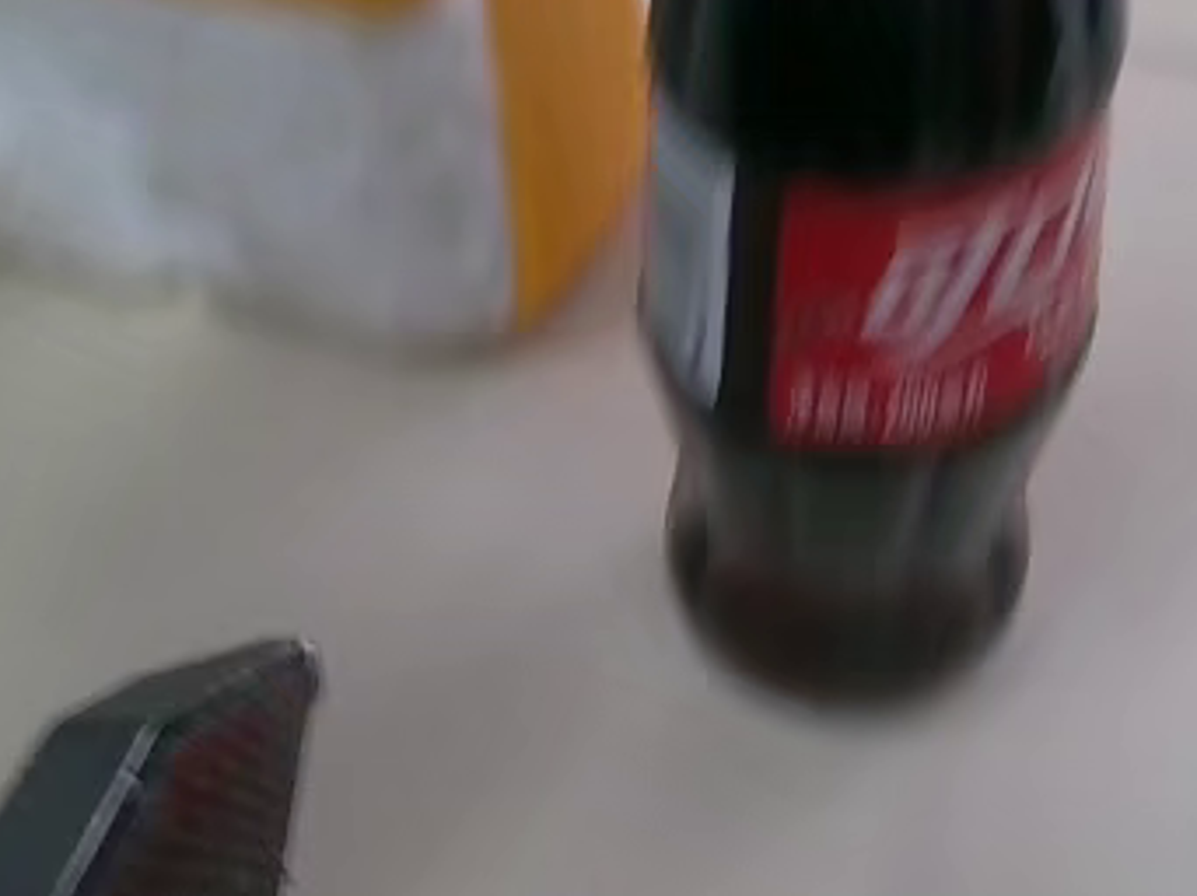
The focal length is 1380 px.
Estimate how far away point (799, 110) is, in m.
0.141
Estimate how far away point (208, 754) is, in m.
0.080
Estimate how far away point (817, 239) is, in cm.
15.0
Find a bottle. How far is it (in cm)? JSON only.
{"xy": [887, 1], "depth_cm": 13.3}
